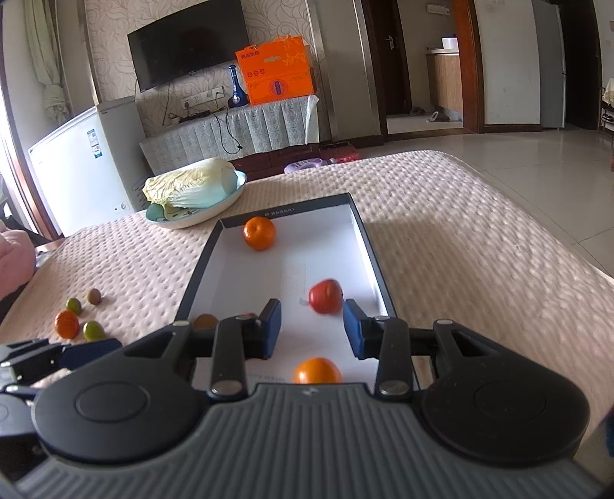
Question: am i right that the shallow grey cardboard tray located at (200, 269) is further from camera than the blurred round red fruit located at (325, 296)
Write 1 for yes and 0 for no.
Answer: 1

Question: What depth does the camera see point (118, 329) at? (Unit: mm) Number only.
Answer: 265

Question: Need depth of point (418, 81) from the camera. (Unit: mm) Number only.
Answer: 2946

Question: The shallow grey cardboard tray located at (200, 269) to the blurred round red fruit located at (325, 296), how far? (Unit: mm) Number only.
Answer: 138

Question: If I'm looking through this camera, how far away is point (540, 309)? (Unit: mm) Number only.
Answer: 186

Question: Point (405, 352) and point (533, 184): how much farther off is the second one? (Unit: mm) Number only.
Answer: 1262

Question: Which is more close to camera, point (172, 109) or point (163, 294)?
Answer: point (163, 294)

